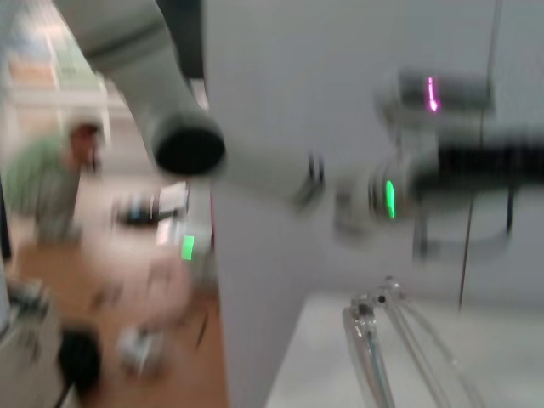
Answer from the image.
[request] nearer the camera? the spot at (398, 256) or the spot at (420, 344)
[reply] the spot at (420, 344)
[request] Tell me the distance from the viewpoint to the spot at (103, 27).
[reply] 14.0 in
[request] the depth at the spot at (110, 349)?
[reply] 59.7 in
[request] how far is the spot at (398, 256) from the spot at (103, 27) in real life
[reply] 21.2 in
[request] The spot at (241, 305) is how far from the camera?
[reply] 33.1 in
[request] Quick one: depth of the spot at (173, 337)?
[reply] 61.6 in
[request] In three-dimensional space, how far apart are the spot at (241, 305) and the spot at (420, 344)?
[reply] 11.9 in
